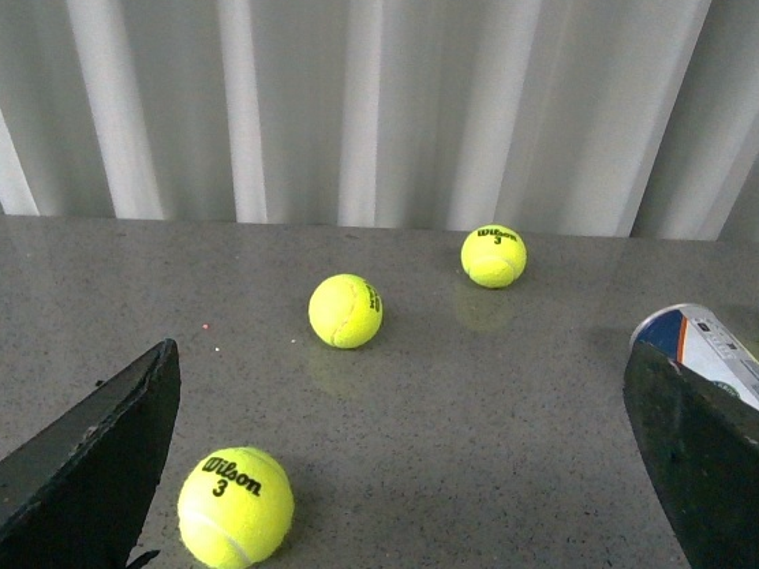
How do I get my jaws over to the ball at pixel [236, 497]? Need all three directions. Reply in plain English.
My fingers reach the ball at pixel [236, 497] once I move 7.1 cm to the left, 20.6 cm down and 11.9 cm forward.
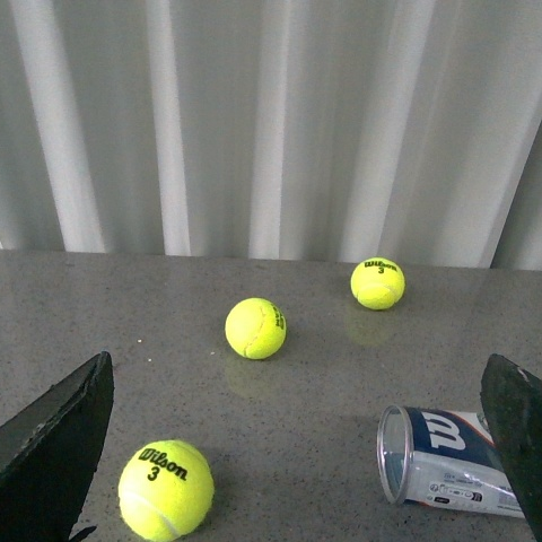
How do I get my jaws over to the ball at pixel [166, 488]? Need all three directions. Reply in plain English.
My fingers reach the ball at pixel [166, 488] once I move 6.8 cm to the left, 21.0 cm down and 11.7 cm forward.
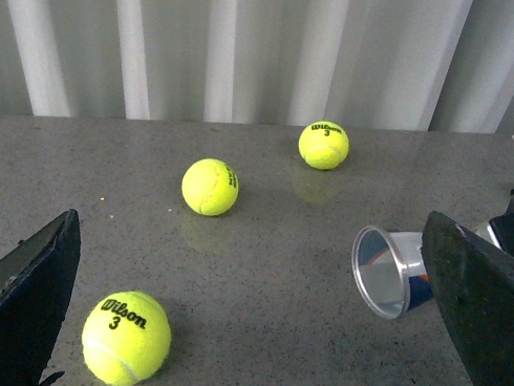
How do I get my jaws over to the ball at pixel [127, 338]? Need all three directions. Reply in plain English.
My fingers reach the ball at pixel [127, 338] once I move 6.9 cm to the left, 20.9 cm down and 11.4 cm forward.
